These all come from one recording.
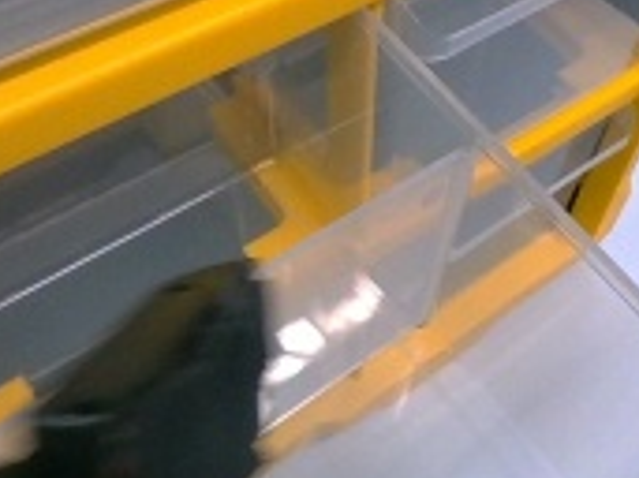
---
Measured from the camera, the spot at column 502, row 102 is 22.8 cm away.
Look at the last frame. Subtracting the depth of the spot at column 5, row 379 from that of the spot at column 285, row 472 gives 10.5 cm.
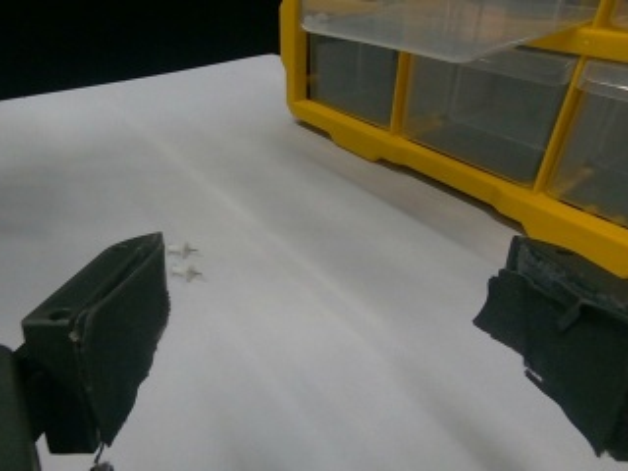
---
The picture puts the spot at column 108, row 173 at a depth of 35.3 cm.
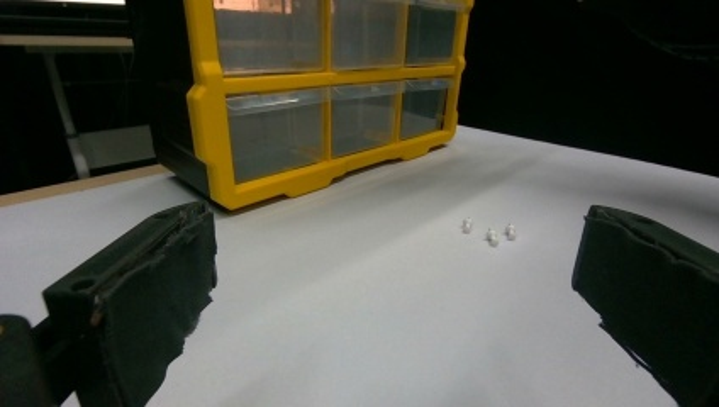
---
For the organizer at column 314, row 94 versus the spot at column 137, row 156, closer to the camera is the organizer at column 314, row 94.
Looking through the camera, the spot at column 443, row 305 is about 24.0 cm away.
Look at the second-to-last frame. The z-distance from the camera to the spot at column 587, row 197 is 25.3 cm.
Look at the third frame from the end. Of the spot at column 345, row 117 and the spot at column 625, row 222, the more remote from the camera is the spot at column 625, row 222.
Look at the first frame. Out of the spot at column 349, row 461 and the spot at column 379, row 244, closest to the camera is the spot at column 379, row 244.
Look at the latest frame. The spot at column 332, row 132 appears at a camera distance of 41.1 cm.
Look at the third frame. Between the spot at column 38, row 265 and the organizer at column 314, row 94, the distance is 26.1 cm.
